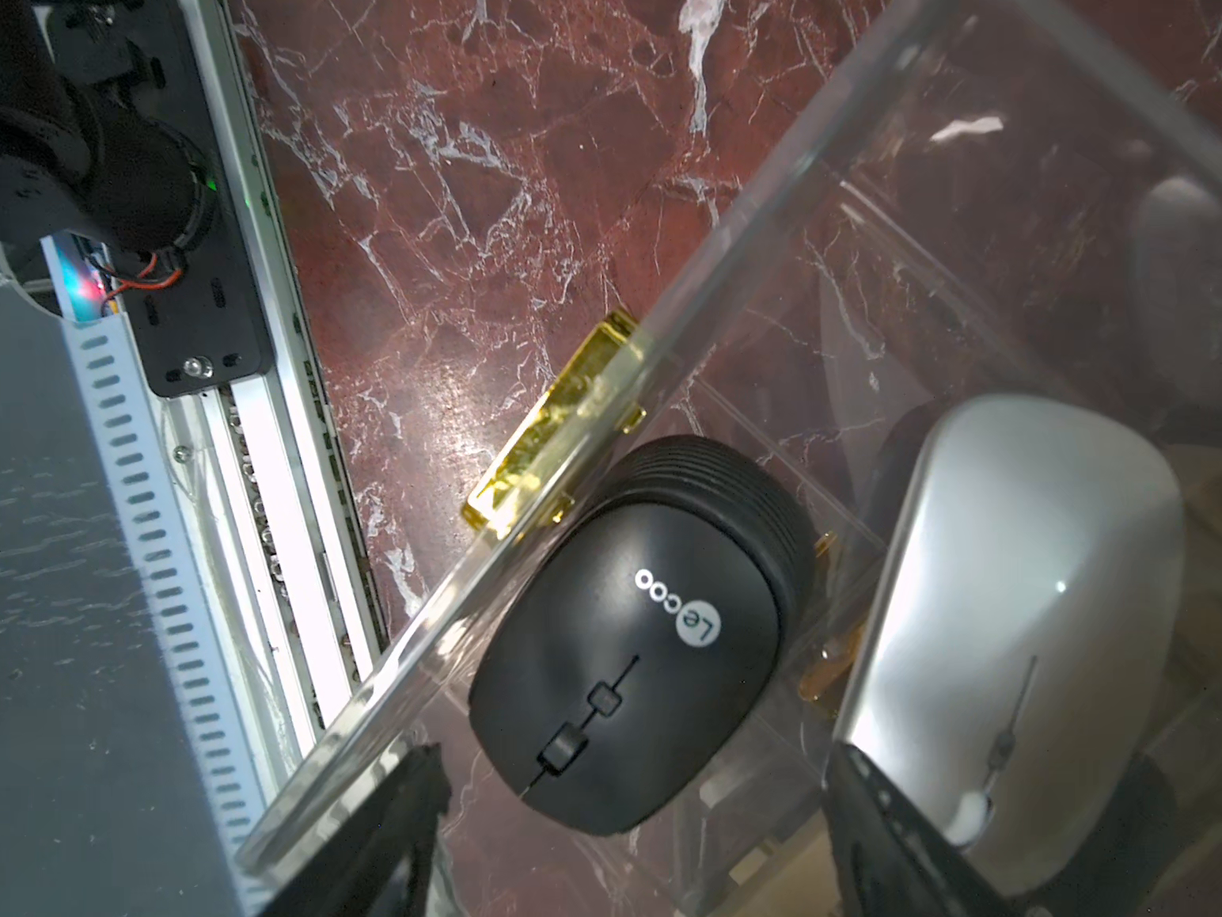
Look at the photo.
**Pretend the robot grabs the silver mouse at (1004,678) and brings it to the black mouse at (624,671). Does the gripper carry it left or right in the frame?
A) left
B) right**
A

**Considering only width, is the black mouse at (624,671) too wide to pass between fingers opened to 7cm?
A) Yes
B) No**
B

